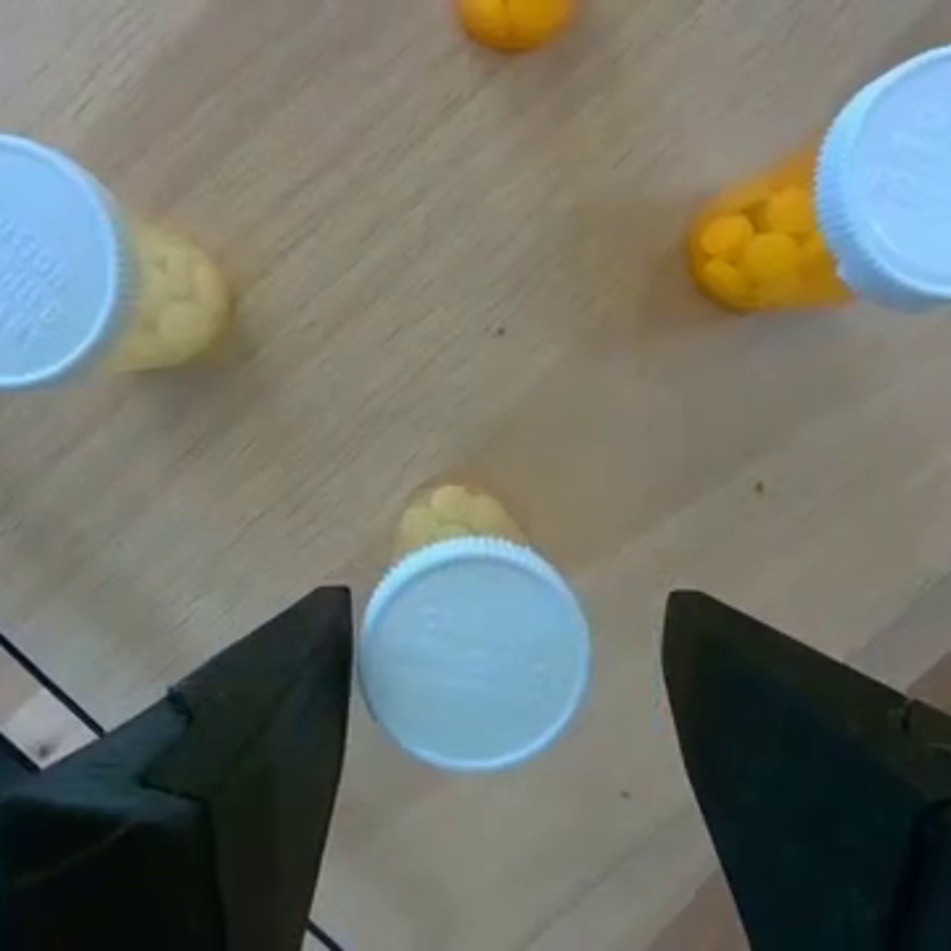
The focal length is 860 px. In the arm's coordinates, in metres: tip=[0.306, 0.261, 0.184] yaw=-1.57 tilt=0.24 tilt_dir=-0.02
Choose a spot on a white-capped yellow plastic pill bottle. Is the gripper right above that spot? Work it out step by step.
White-capped yellow plastic pill bottle: pixel (474, 643)
Where the gripper would land: (525, 632)
Offset right in the picture ≈ -0.007 m
Offset up in the picture ≈ 0.003 m
Picture right, in the arm's axes = (cos(yaw), sin(yaw)) = (cos(-1.57), sin(-1.57)) = (0.001, -1.000)
Picture up, in the arm's axes = (-sin(yaw), cos(yaw)) = (1.000, 0.001)
Move = offset right * picture right + offset up * picture up = -0.007 * (0.001, -1.000) + 0.003 * (1.000, 0.001) = (0.003, 0.007) m
Goal = tip + move = (0.306, 0.261) + (0.003, 0.007) = (0.309, 0.268) m
Distance to move = sqrt(0.003^2 + 0.007^2) = 0.008 m
Lined up (within 0.02 m)? 0.008 < 0.02, so yes
